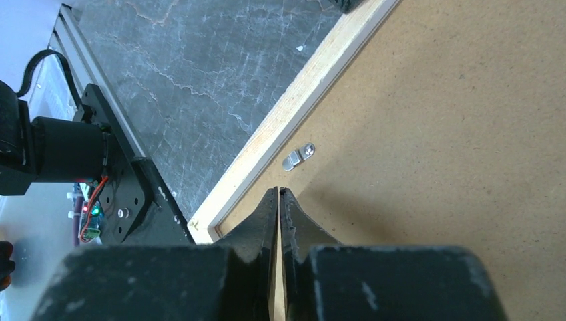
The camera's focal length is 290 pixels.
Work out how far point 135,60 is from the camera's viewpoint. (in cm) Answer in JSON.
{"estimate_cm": 30.7}
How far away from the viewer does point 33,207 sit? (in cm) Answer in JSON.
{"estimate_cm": 46.5}
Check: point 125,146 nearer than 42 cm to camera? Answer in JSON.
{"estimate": true}
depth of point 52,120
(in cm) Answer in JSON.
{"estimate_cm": 26.7}
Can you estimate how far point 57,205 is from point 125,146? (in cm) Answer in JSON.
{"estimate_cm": 20.8}
